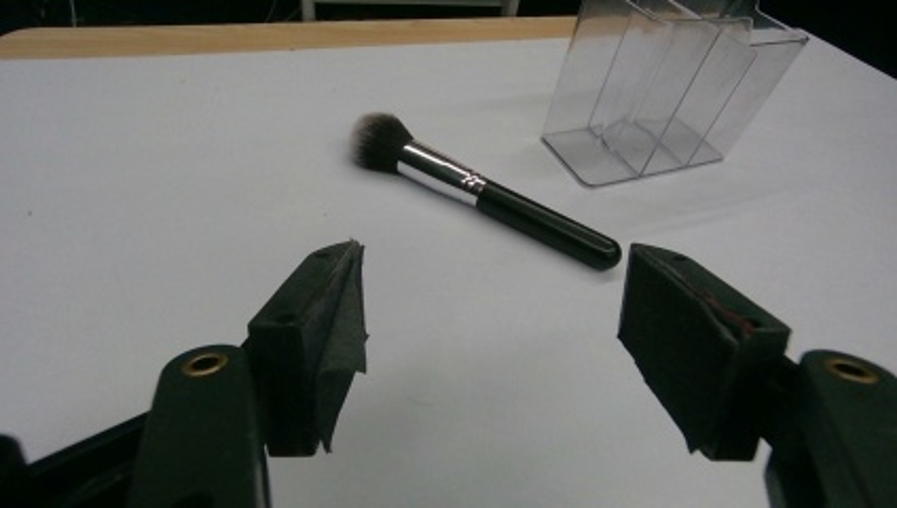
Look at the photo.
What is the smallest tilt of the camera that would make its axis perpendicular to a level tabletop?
43°

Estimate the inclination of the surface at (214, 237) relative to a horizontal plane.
0°

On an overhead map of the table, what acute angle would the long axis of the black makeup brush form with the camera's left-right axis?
26°

